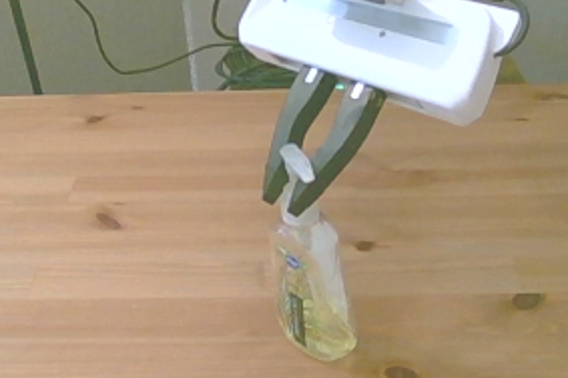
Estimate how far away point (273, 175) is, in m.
0.550
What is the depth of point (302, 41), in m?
0.571
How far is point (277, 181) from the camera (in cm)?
55.5
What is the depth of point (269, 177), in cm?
55.0
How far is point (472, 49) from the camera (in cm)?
50.1
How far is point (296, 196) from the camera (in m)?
0.541
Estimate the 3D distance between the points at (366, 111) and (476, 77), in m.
0.083
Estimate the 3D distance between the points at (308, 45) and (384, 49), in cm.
6.0
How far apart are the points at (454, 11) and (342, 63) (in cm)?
8.3
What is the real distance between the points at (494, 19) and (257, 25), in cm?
17.6
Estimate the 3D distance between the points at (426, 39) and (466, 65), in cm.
3.8
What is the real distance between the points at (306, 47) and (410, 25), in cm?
7.7
